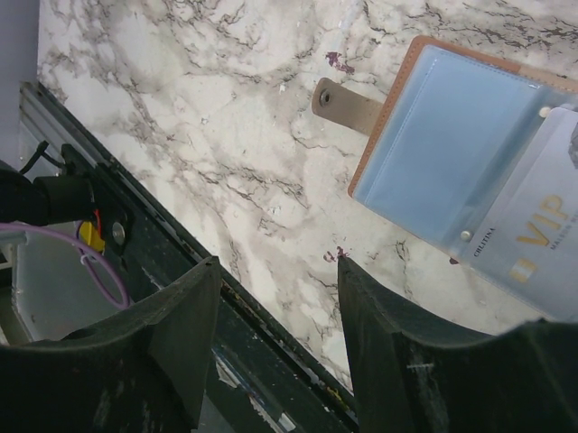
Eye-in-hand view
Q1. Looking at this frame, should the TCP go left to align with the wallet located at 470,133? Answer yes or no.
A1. No

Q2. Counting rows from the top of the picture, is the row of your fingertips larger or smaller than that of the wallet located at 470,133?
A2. Larger.

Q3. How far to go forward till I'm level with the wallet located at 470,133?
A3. Roughly 7.1 cm.

